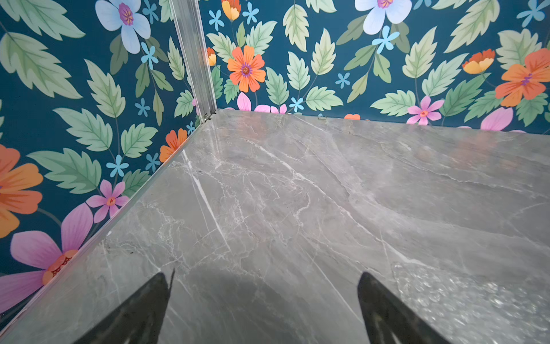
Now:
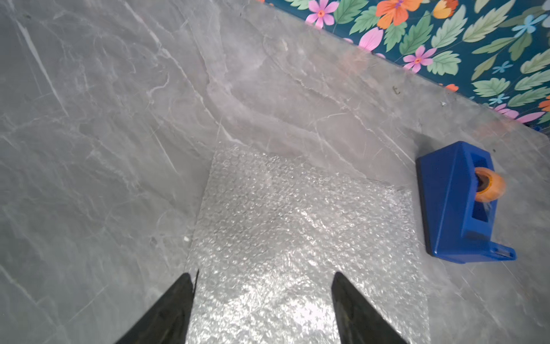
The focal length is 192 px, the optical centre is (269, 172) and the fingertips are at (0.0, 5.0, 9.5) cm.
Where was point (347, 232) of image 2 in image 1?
out of view
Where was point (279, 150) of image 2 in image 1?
[487, 271]
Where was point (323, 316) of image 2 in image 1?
out of view
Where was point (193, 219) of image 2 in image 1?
out of view
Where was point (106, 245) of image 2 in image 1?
out of view
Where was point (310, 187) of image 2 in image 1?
out of view
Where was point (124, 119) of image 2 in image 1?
[280, 248]
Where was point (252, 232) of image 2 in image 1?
out of view
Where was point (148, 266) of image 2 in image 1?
out of view
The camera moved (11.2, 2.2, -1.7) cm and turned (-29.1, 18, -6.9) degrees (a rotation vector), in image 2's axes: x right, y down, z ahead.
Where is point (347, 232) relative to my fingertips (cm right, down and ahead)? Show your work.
In image 1: out of view, so can't triangulate
Depth ~ 25.1 cm
Right of the camera ~ 10.3 cm
Down from the camera ~ 7.3 cm
From the fingertips = (right, down, depth) - fingertips = (10.3, 7.3, 25.1) - (0.0, 5.0, 9.5) = (10.3, 2.3, 15.6) cm
Is that point where the fingertips would close? no
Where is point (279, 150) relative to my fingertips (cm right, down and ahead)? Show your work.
In image 1: (487, 271)
Lens distortion: small
With the camera's turn undone = (487, 271) rotated by (29.1, -18, 6.9) degrees = (364, 171)
Disparity in x = 364 - 279 = 85 px
Pixels from centre = 364 - 269 = 95 px
Depth = (focal length * move right - pixels from centre * move ahead) / disparity = (192 * 11.2 - 95 * (-1.7)) / 85 = (2150.4 - (-161.5)) / 85 = 2311.9 / 85 = 27.2 cm
Right of the camera ~ 1.4 cm
Down from the camera ~ -2.9 cm
From the fingertips = (right, down, depth) - fingertips = (1.4, -2.9, 27.2) - (0.0, 5.0, 9.5) = (1.4, -7.9, 17.7) cm
Is that point where the fingertips would close? no
